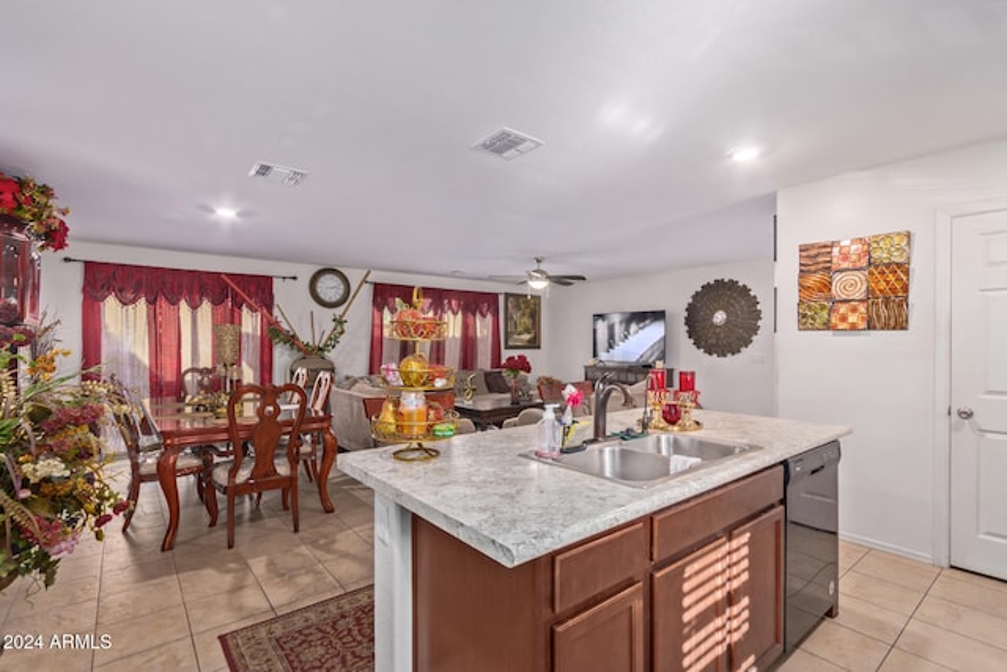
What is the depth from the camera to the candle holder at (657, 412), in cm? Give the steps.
Edge pixels: (657, 391), (658, 430)
True size across the view: about 19.4 cm
Size in pixels = sqrt((658 - 657)^2 + (430 - 391)^2) = 39 px
Focal length: about 490 px
Depth = focal length * true size / size in pixels = 490 * 19.4 / 39 = 243.7 cm
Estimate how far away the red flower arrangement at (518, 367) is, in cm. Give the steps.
Edge pixels: (501, 366), (531, 366)
True size across the view: about 33.5 cm
Size in pixels = 531 - 501 = 30 px
Depth = focal length * true size / size in pixels = 490 * 33.5 / 30 = 547.2 cm
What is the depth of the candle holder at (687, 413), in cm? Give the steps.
Edge pixels: (688, 391), (690, 431)
True size across the view: about 19.4 cm
Size in pixels = sqrt((690 - 688)^2 + (431 - 391)^2) = 40 px
Depth = focal length * true size / size in pixels = 490 * 19.4 / 40 = 237.7 cm
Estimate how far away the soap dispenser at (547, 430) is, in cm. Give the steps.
Edge pixels: (551, 403), (547, 458)
True size across the view: about 20.1 cm
Size in pixels = sqrt((551 - 547)^2 + (458 - 403)^2) = 55 px
Depth = focal length * true size / size in pixels = 490 * 20.1 / 55 = 179.1 cm
